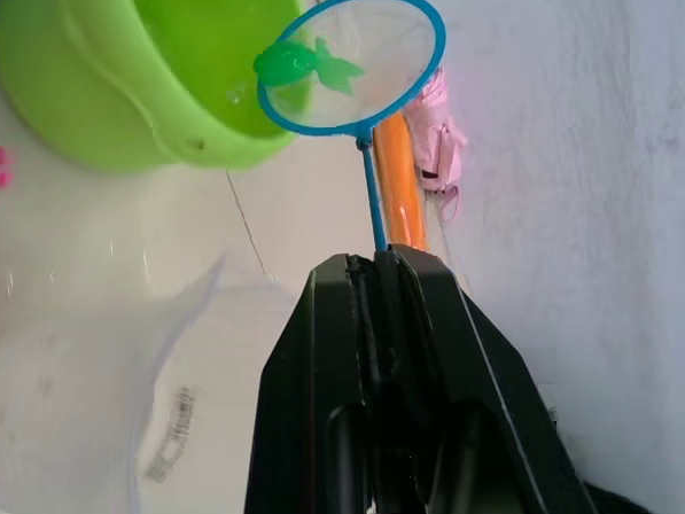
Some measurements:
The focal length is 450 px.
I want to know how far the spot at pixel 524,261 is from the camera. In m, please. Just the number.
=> 0.735
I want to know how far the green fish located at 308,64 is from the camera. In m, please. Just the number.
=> 0.174
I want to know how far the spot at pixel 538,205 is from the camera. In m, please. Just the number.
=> 0.687
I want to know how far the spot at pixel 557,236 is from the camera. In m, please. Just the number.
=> 0.702
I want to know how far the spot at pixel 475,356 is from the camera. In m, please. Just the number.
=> 0.061
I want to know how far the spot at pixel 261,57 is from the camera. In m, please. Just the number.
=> 0.174
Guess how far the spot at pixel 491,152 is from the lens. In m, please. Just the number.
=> 0.686
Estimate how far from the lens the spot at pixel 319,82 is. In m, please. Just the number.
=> 0.171
